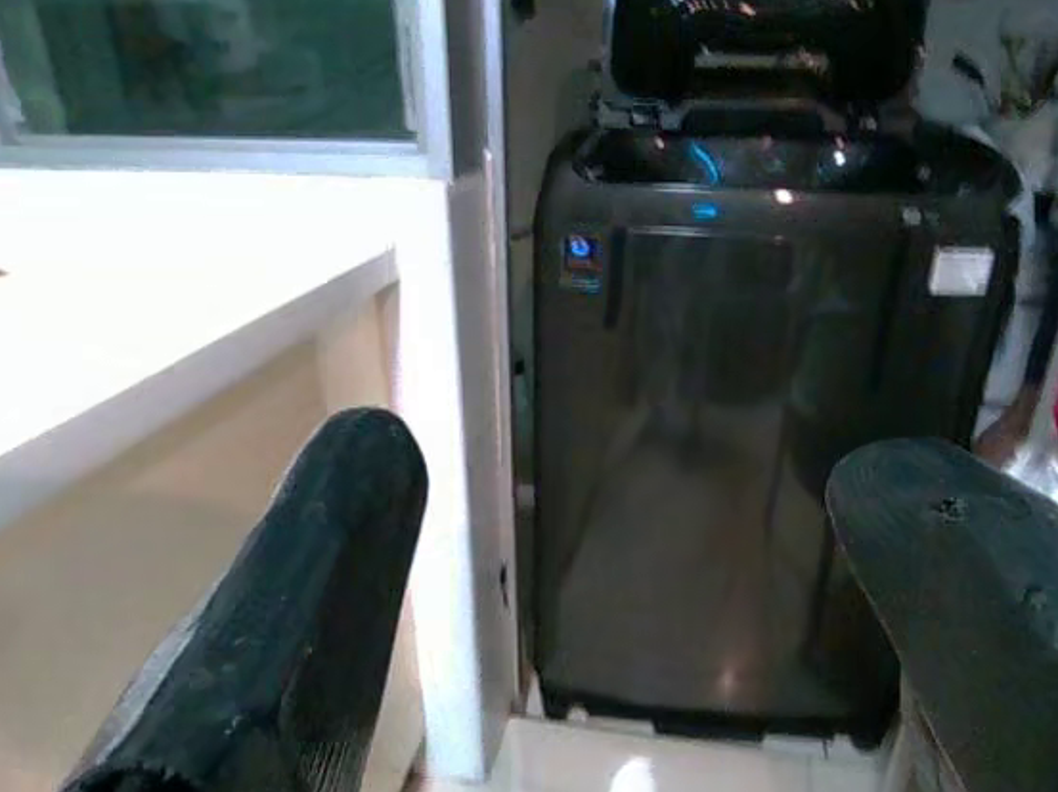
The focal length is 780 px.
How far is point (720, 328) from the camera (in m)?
0.92
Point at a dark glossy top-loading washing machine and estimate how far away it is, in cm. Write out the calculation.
Location: (745, 243)
Edge pixels: (538, 338), (986, 367)
Apparent size = sqrt((986 - 538)**2 + (367 - 338)**2) = 449 px
Physical size ~ 52.6 cm
Depth = focal length * physical size / apparent size = 780 * 52.6 / 449 = 91.4 cm
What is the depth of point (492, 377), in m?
0.93
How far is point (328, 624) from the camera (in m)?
0.07
